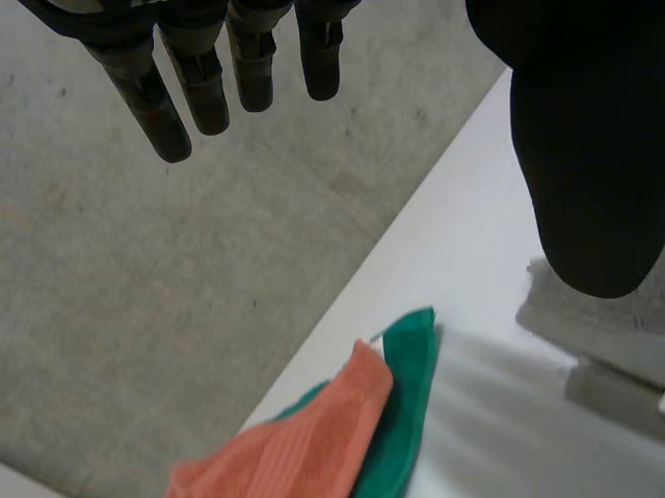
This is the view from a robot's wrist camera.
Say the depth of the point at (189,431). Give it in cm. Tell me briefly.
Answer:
The point at (189,431) is at a depth of 60.4 centimeters.
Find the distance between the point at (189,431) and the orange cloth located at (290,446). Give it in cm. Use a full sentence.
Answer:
The actual distance between the point at (189,431) and the orange cloth located at (290,446) is close to 37.9 centimeters.
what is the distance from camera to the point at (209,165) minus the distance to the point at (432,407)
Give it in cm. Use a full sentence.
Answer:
The extra depth of the point at (209,165) over the point at (432,407) is 31.0 centimeters.
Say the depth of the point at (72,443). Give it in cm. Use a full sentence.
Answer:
From the lens, the point at (72,443) is about 56.1 centimeters away.
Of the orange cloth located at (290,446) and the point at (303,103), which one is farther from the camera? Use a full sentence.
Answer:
In this photo, of the point at (303,103) and the orange cloth located at (290,446), the more distant one is the point at (303,103).
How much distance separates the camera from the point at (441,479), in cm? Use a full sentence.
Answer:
The distance from the camera to the point at (441,479) is 24.7 centimeters.
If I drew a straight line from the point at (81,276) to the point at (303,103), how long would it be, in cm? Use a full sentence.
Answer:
The 3D distance between the point at (81,276) and the point at (303,103) comes to 41.4 centimeters.
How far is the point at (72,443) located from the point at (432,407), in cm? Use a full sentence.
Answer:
The distance separating the point at (72,443) and the point at (432,407) is roughly 53.2 centimeters.
